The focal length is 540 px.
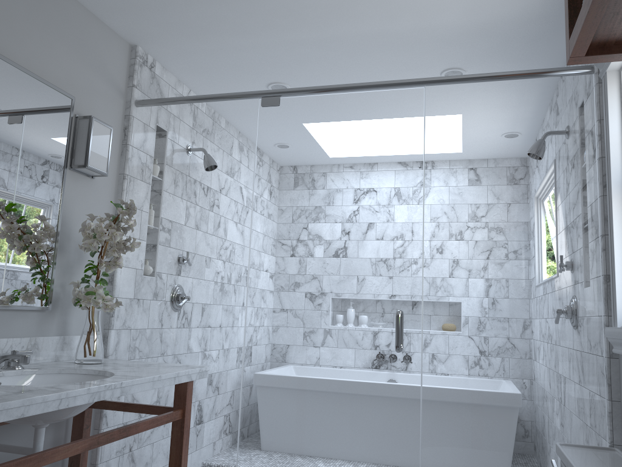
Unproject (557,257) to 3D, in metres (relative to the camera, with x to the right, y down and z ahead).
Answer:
(2.56, 0.25, 5.59)

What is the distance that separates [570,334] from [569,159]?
2011 millimetres

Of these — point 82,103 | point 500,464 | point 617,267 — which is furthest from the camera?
point 500,464

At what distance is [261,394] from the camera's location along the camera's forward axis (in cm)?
563

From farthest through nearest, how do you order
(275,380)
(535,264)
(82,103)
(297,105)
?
(297,105) > (535,264) > (275,380) > (82,103)

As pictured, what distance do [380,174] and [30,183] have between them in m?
5.73

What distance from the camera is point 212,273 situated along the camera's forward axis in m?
6.12

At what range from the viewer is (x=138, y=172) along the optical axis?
6.38m

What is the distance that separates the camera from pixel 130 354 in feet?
17.1

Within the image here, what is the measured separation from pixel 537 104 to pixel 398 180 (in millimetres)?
1981

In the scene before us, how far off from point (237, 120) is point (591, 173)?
440 centimetres

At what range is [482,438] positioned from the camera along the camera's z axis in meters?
5.10

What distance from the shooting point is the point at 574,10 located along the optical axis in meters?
1.20

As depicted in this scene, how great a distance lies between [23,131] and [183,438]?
1.44 meters

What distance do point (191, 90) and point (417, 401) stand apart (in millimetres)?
3569

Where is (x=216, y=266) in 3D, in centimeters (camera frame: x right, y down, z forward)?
(-109, 37, 621)

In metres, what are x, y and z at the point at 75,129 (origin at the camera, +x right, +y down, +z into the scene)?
(-1.11, -0.49, 2.52)

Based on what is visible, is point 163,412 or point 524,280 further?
point 524,280

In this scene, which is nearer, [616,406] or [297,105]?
[616,406]

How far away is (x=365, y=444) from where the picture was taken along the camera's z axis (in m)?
5.13

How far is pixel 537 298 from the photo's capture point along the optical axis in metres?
6.11

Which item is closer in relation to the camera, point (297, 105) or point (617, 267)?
point (617, 267)

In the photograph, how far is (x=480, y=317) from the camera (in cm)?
633
